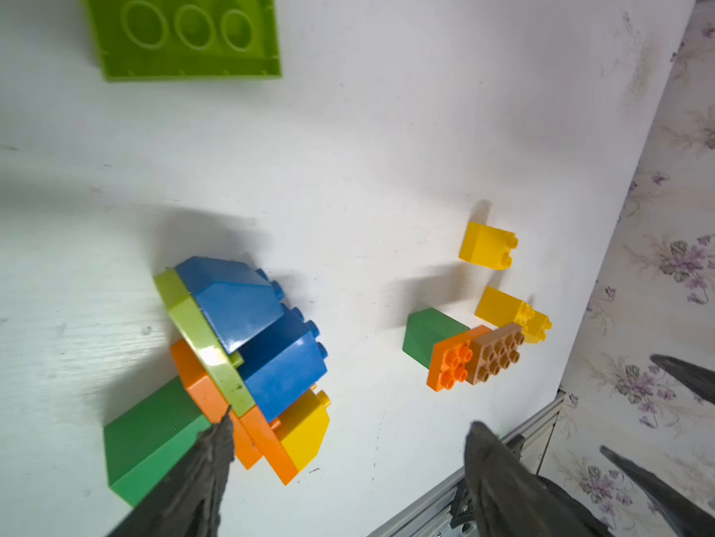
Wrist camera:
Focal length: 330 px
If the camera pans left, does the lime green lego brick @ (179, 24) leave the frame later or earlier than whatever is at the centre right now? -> later
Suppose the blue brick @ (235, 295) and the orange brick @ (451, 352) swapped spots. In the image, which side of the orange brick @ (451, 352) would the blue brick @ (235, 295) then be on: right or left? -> right
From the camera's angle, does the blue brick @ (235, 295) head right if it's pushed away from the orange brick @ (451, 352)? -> no
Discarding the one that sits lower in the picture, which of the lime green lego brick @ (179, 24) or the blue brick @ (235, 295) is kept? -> the lime green lego brick
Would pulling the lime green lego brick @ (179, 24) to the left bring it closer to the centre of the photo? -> no
